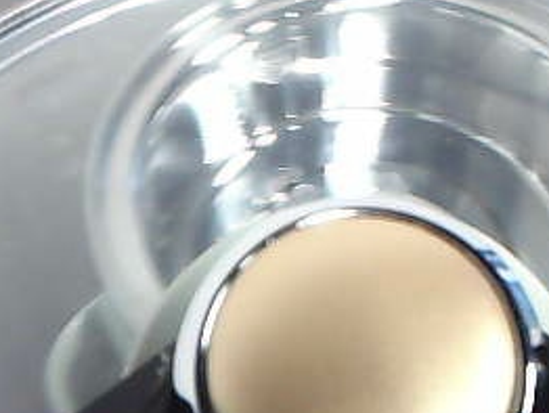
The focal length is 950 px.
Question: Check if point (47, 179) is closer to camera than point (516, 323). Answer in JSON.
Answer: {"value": false}

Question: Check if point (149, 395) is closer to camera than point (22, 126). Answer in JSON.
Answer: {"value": true}

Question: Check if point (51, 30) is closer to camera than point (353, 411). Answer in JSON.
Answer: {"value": false}

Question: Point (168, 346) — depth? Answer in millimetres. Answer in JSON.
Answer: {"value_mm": 125}

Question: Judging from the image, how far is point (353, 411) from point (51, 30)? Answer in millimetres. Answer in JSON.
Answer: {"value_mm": 111}

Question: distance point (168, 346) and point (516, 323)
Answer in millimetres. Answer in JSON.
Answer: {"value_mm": 45}

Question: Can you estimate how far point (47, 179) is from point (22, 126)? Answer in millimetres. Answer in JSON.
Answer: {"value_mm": 44}

